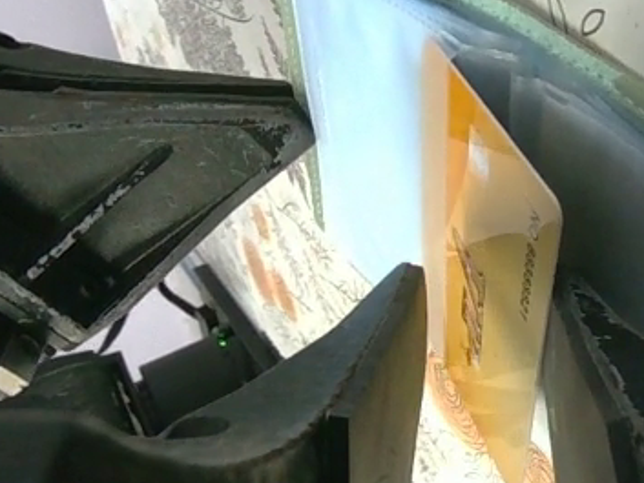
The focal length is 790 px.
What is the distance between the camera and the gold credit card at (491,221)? The z-distance from the camera to the gold credit card at (491,221) is 0.142 metres.
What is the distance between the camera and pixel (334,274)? The z-distance from the camera to pixel (334,274) is 0.307 metres.
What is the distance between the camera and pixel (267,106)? The z-distance from the camera to pixel (267,106) is 0.209 metres.
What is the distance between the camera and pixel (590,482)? The z-distance from the camera to pixel (590,482) is 0.081 metres.
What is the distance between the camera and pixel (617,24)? The z-distance from the camera to pixel (617,24) is 0.113 metres.
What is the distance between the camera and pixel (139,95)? The z-distance from the camera to pixel (139,95) is 0.211 metres.
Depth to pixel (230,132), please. The image puts pixel (230,132) at a depth of 0.209 metres.
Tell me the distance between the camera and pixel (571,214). The image puts pixel (571,214) at a depth of 0.132 metres.
